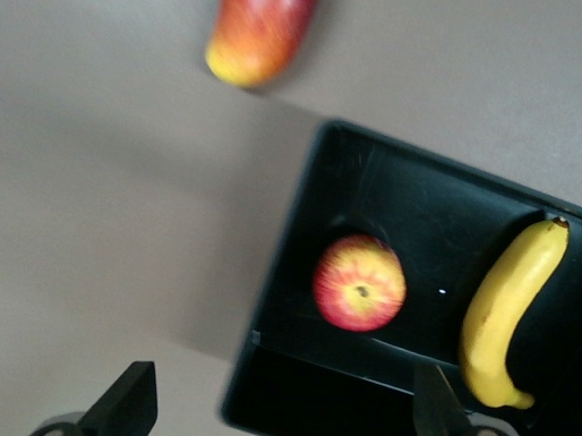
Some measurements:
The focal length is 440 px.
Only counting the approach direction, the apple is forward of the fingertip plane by 16.5 centimetres.
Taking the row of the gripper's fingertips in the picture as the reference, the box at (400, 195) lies above it.
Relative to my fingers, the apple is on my right.
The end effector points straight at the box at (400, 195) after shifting 8.6 centimetres right and 6.5 centimetres up.
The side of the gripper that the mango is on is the left.
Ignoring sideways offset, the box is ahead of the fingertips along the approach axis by 22.2 centimetres.
